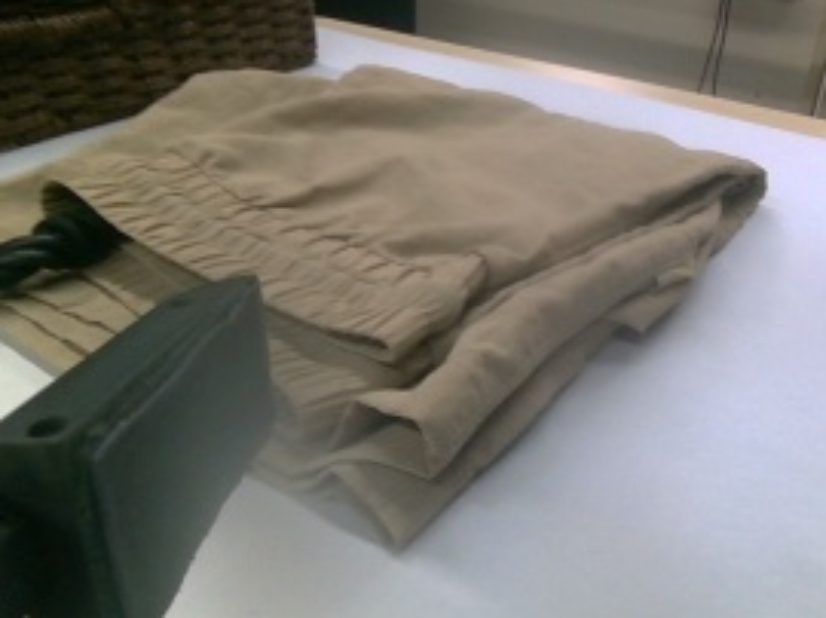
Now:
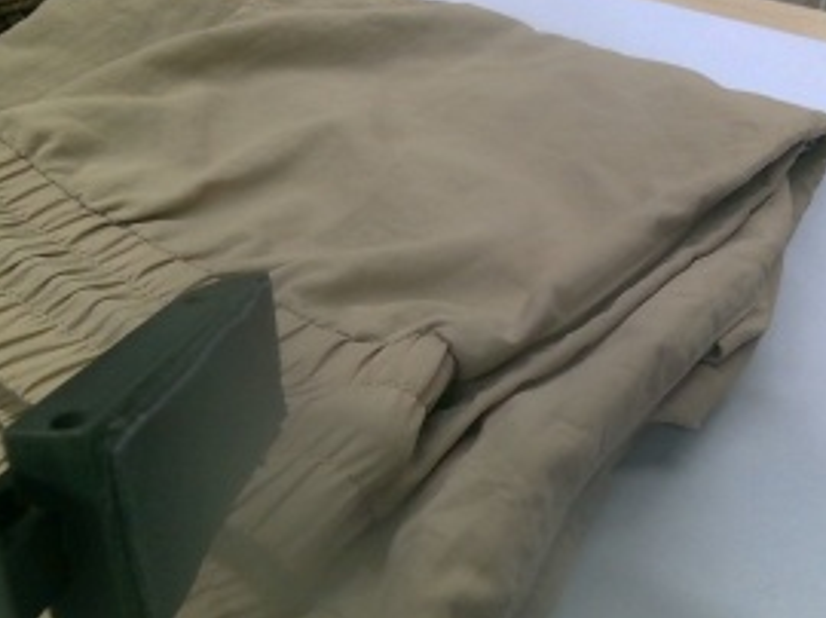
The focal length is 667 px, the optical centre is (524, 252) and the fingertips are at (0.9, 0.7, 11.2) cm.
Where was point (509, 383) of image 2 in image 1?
[518, 286]
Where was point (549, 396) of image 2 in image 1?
[542, 290]
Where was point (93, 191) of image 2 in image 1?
[241, 189]
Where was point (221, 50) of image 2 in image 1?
[321, 110]
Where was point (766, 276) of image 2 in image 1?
[692, 246]
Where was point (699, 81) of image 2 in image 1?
[664, 141]
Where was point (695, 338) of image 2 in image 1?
[637, 265]
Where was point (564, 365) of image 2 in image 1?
[551, 275]
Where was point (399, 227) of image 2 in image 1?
[446, 219]
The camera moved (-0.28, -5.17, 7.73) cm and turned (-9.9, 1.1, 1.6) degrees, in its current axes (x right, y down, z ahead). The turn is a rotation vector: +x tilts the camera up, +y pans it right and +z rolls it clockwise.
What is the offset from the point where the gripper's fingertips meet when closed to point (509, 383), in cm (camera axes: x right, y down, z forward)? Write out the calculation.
Same point in image 1: (518, 286)
Lens distortion: small
With the camera's turn undone = (518, 286) rotated by (9.9, -1.1, -1.6) degrees = (504, 171)
Shift in y = 171 - 383 = -212 px
Pixels from centre = 171 - 252 = -81 px
Depth = (focal length * move down - pixels from centre * move ahead) / shift = (667 * (-5.17) - (-81) * 7.73) / (-212) = (-3448.39 - (-626.13)) / (-212) = -2822.26 / (-212) = 13.3 cm
Right of the camera = (x - centre x) * depth / focal length = (509 - 524) * 13.3 / 667 = -0.3 cm
Down from the camera = (y - centre y) * depth / focal length = (383 - 252) * 13.3 / 667 = 2.6 cm
From the fingertips = (right, down, depth) - fingertips = (-0.3, 2.6, 13.3) - (0.9, 0.7, 11.2) = (-1.2, 1.9, 2.1) cm
If I closed now, would that point be between the fingertips? no
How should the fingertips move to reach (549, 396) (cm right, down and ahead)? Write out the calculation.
Same point in image 1: (542, 290)
Lens distortion: small
With the camera's turn undone = (542, 290) rotated by (9.9, -1.1, -1.6) degrees = (529, 174)
Shift in y = 174 - 396 = -222 px
Pixels from centre = 174 - 252 = -78 px
Depth = (focal length * move down - pixels from centre * move ahead) / shift = (667 * (-5.17) - (-78) * 7.73) / (-222) = (-3448.39 - (-602.94)) / (-222) = -2845.45 / (-222) = 12.8 cm
Right of the camera = (x - centre x) * depth / focal length = (549 - 524) * 12.8 / 667 = 0.5 cm
Down from the camera = (y - centre y) * depth / focal length = (396 - 252) * 12.8 / 667 = 2.8 cm
From the fingertips = (right, down, depth) - fingertips = (0.5, 2.8, 12.8) - (0.9, 0.7, 11.2) = (-0.4, 2.1, 1.6) cm
If I closed now, would that point be between the fingertips? no
